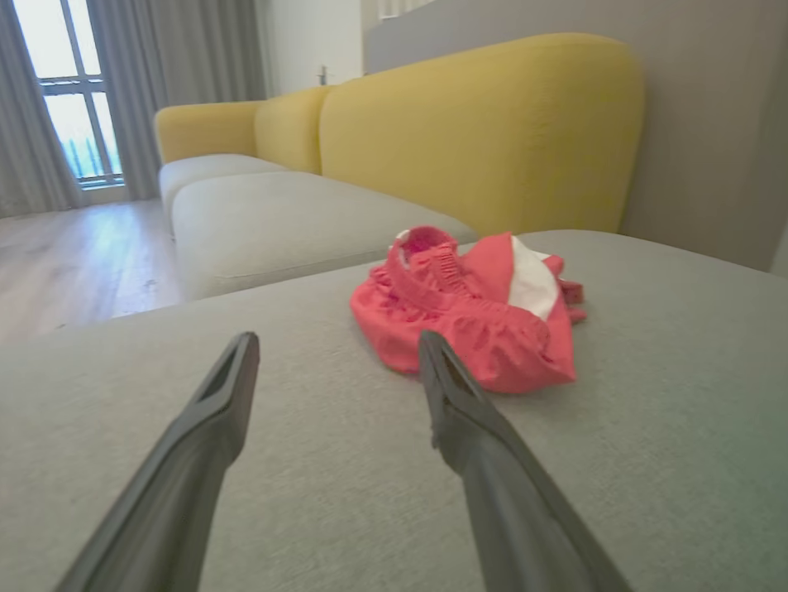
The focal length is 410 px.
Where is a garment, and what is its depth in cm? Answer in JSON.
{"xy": [510, 334], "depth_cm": 24.7}
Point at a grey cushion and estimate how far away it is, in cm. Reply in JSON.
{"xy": [697, 444], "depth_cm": 23.0}
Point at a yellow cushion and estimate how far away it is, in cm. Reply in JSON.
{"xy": [286, 118], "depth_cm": 195.9}
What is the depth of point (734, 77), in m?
0.646
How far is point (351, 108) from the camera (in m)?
1.344
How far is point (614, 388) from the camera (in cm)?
26.8
